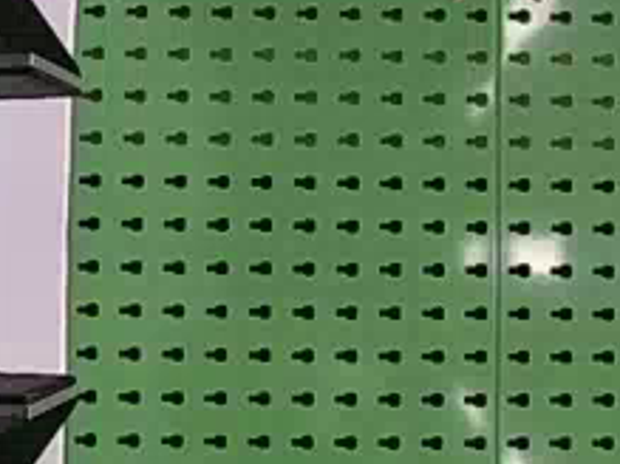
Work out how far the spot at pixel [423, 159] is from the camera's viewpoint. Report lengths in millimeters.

707 mm, roughly.

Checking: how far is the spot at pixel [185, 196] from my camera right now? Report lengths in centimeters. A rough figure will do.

About 72 cm.

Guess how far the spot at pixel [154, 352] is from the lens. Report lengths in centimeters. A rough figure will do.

Maybe 71 cm.

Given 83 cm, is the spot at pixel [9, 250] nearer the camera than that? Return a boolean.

true

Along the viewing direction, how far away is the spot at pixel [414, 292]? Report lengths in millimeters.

Depth: 703 mm.

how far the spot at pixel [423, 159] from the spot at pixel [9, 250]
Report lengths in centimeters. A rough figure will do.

I get 45 cm.

